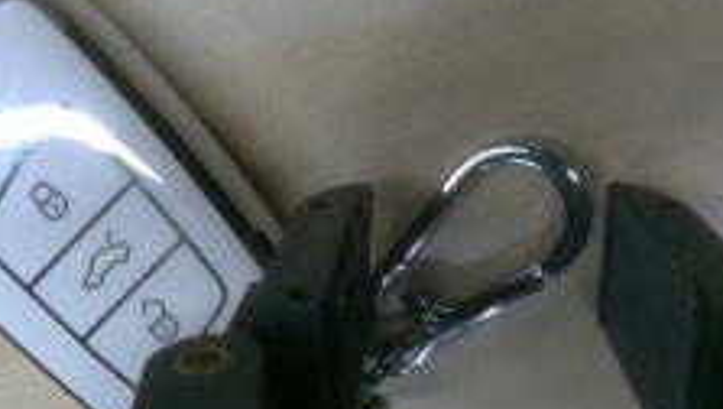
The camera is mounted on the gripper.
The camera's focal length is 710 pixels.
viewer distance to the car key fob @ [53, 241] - 11.2 cm
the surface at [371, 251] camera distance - 11.1 cm
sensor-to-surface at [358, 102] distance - 10.6 cm
